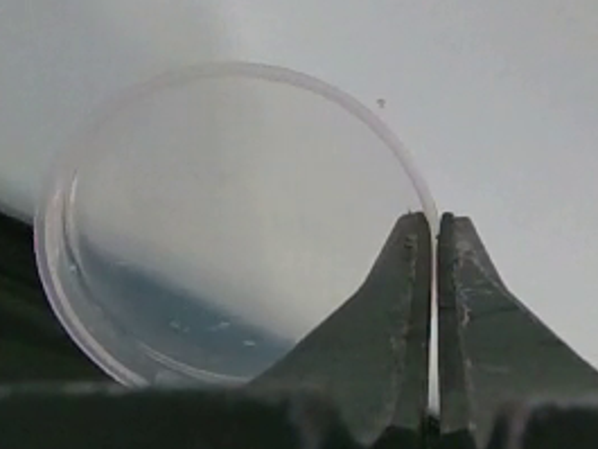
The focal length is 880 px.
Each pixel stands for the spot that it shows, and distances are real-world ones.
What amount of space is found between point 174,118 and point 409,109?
0.07m

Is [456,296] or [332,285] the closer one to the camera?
[456,296]

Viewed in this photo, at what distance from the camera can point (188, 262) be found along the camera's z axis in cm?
26.6

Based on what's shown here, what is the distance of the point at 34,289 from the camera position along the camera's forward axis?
10.40 inches

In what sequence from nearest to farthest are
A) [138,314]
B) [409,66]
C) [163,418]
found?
[163,418] → [409,66] → [138,314]

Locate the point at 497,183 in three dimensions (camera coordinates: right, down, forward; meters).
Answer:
(0.058, -0.012, 0.254)

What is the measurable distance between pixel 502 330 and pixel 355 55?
16.5 centimetres

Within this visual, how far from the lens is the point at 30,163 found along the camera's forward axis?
264 mm

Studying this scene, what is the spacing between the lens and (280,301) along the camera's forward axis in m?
0.27

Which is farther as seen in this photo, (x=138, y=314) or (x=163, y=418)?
(x=138, y=314)

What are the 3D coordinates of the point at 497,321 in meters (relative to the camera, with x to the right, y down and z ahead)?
(0.022, 0.011, 0.098)

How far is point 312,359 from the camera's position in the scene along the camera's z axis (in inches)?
3.55

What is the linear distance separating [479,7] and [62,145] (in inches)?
4.90

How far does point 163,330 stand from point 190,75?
74 millimetres

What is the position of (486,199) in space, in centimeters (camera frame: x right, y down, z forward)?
(5.5, -0.7, 25.6)

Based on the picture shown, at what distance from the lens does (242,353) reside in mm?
270

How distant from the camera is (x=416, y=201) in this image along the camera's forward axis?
0.26 m

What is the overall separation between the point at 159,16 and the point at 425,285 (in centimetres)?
16.3

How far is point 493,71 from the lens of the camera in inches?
9.70

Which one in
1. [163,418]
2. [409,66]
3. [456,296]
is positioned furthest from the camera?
[409,66]

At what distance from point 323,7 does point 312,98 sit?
0.085ft

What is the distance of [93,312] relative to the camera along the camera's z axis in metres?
0.27

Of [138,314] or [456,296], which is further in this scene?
[138,314]
